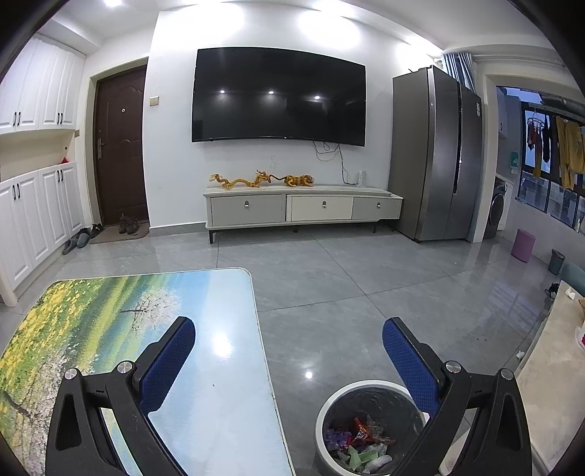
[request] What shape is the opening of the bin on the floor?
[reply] Round
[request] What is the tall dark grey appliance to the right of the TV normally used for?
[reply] It is normally used to keep food and drinks cold.
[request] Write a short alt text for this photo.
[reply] A bright living room with a grey tiled floor, a wall-mounted TV above a low cabinet, and a table with a colourful nature print, seen between two gripper fingers.
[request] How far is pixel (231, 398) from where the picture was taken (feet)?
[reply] 0.7 feet
